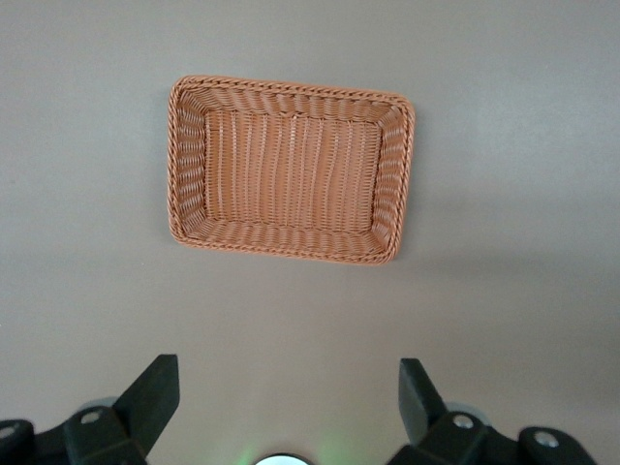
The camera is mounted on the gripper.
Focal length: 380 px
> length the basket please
about 34.5 cm
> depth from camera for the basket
about 59.6 cm
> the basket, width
about 24.4 cm
